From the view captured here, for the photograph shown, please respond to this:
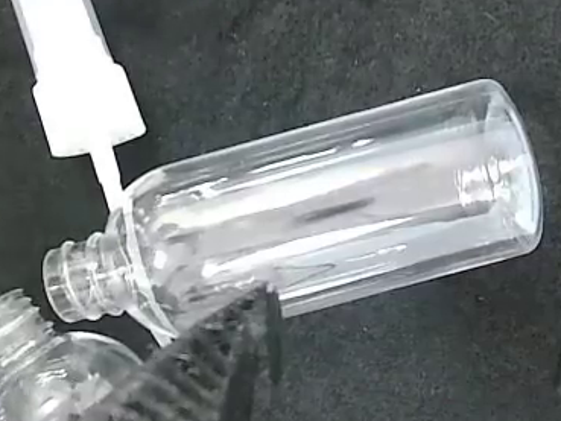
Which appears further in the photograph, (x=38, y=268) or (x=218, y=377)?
(x=38, y=268)

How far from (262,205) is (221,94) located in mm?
46

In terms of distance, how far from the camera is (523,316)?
0.586 feet

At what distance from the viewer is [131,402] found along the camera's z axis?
103mm

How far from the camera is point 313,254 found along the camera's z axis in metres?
0.148

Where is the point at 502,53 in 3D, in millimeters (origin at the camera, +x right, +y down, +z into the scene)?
(59, -41, 178)

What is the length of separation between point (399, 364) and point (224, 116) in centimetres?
8.1

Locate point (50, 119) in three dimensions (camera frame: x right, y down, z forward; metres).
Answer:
(-0.055, -0.022, 0.171)

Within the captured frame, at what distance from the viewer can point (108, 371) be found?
0.168m

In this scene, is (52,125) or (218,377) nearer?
(218,377)

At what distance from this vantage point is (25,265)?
0.186 meters

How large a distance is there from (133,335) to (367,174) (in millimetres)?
78

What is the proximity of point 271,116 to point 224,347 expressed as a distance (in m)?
0.082

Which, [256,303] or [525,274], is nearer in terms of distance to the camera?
[256,303]

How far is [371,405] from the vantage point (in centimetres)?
18.2

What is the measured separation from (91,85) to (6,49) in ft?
0.098

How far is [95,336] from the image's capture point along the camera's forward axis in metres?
0.177

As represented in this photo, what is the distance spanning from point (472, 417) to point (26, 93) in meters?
0.145

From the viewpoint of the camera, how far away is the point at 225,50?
0.597 feet

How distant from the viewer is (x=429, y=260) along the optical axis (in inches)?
5.80

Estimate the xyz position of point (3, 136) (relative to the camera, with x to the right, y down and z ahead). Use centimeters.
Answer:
(-7.1, -1.9, 18.5)
